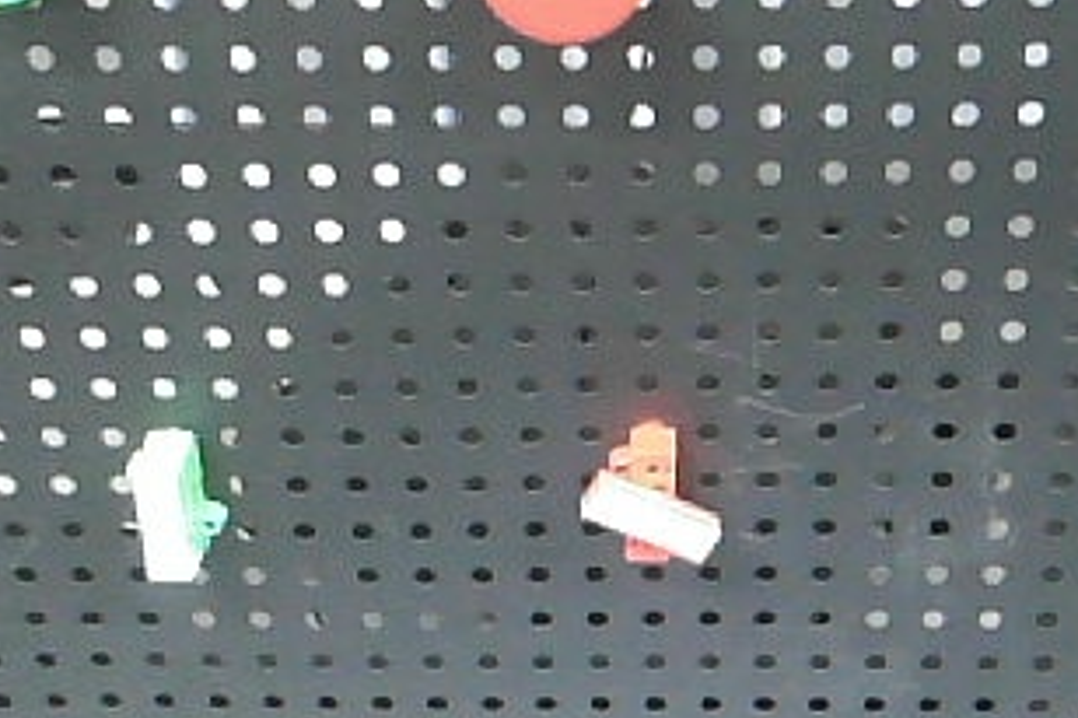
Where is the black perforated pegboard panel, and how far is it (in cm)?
(1020, 124), 41.8 cm
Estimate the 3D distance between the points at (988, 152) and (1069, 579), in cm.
13.6
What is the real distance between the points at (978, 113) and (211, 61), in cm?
18.4
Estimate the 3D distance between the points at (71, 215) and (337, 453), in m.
0.093
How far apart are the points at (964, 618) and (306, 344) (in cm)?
19.8
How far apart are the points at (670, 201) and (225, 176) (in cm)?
10.9
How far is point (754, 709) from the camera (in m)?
0.503
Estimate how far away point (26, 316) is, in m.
0.445
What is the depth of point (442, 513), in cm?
47.0
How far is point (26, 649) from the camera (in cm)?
49.7
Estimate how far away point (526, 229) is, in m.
0.432
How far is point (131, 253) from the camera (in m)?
0.435
